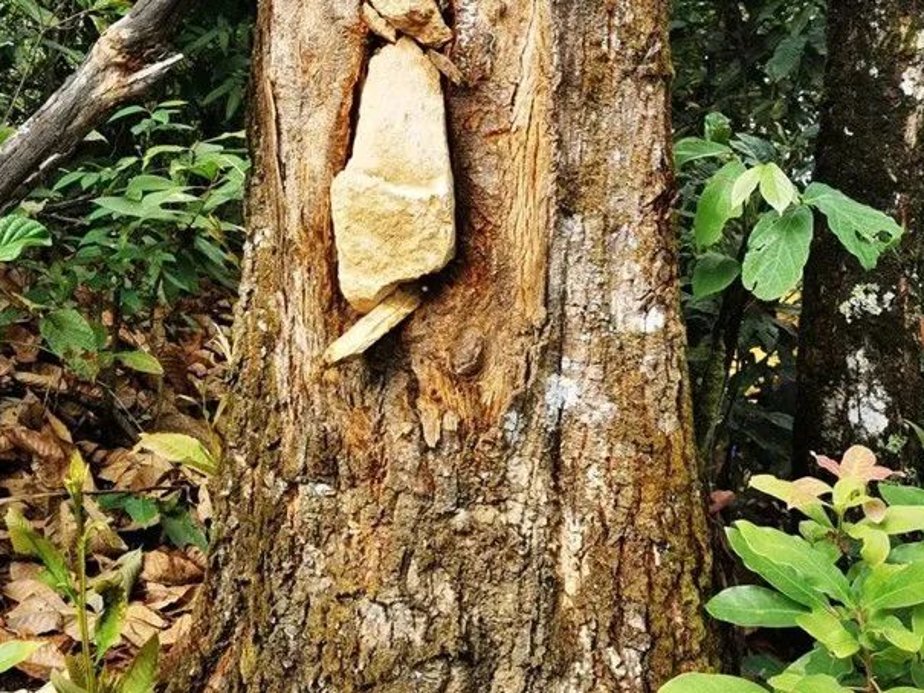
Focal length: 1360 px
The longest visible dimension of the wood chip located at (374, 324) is 0.11m.
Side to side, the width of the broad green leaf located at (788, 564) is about 0.05m.
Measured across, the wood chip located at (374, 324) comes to 0.03m.
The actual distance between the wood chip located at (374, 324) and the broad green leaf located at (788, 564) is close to 0.44m.
